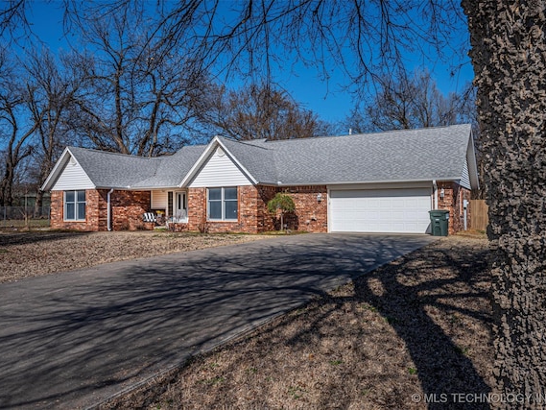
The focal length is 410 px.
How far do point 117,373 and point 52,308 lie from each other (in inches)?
123

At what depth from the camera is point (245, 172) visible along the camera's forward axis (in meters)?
20.4

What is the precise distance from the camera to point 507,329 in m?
1.55

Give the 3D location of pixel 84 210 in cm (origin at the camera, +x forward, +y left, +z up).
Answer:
(2414, 1096, -33)

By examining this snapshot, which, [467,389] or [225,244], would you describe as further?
[225,244]

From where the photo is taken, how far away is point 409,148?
20894 mm

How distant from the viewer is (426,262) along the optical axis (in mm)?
9780

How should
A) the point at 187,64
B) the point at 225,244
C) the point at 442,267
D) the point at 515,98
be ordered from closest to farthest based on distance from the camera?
the point at 515,98 < the point at 187,64 < the point at 442,267 < the point at 225,244

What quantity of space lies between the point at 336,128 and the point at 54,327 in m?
35.4

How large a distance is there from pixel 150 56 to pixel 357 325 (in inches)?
154

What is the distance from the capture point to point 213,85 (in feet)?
17.3

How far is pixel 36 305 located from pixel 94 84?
381 centimetres

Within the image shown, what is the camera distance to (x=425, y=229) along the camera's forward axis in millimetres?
18427

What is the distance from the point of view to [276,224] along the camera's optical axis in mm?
21734

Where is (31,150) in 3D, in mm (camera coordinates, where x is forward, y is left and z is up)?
(39479, 23008, 5212)

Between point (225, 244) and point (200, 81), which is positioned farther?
point (225, 244)

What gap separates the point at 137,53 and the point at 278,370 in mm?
3663

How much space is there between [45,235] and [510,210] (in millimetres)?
22384

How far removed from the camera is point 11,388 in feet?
11.9

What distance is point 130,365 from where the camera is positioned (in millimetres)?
4034

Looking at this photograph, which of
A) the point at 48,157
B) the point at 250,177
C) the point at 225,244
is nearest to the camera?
the point at 225,244

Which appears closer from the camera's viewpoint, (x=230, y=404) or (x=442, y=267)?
(x=230, y=404)

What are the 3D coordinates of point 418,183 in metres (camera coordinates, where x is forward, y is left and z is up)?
(18.52, -6.63, 0.96)
